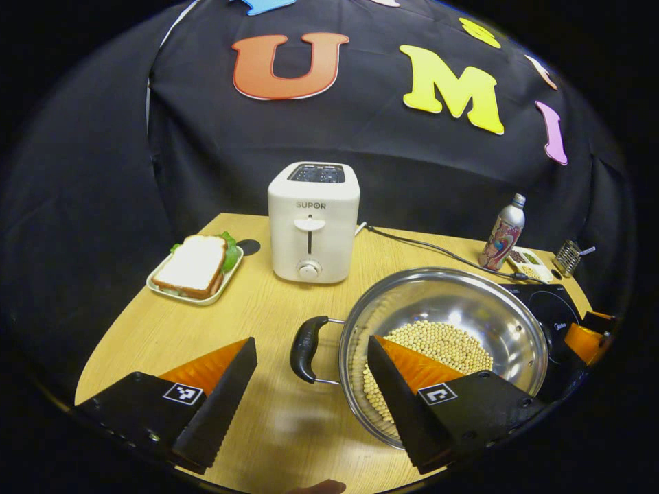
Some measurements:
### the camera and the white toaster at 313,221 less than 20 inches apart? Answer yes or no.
Yes

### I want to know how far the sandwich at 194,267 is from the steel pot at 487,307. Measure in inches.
16.8 inches

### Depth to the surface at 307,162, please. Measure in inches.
16.0 inches

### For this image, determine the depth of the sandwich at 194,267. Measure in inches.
10.7 inches

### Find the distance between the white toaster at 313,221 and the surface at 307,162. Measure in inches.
8.6 inches

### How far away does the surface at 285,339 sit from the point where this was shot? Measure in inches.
9.3 inches

